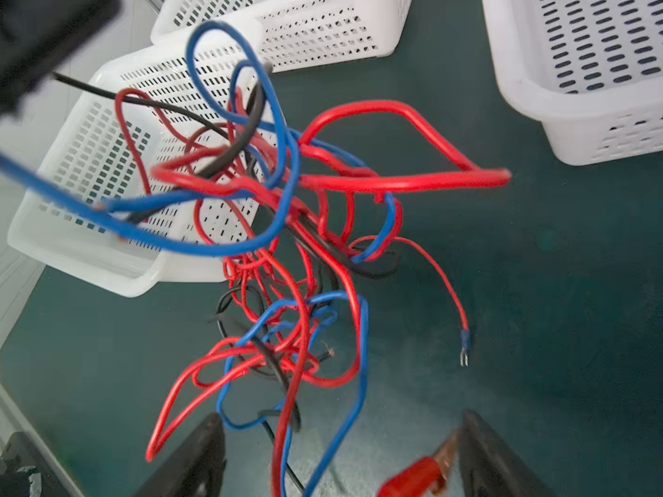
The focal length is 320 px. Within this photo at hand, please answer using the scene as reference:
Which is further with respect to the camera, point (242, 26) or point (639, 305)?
point (242, 26)

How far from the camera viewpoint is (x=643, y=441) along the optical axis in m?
0.17

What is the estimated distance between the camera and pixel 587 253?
0.669 ft

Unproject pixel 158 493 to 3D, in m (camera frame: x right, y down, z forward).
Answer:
(-0.033, 0.044, 0.062)

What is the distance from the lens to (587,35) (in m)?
0.24

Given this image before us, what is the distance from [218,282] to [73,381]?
25.6cm

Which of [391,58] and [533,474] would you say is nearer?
[533,474]

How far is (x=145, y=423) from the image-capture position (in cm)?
34.2

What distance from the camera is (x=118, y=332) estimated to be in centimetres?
41.7

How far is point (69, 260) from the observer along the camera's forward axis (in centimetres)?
31.5

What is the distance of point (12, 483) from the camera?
0.35 metres

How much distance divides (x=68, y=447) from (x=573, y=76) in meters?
0.62

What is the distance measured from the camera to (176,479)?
2.57 inches

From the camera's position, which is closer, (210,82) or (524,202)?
(524,202)

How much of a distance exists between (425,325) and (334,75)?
29.5 centimetres

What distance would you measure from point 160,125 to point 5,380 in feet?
1.45

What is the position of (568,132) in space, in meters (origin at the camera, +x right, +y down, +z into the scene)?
(0.134, -0.062, 0.176)

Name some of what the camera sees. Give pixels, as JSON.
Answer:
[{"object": "red alligator clip", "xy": [411, 485]}]
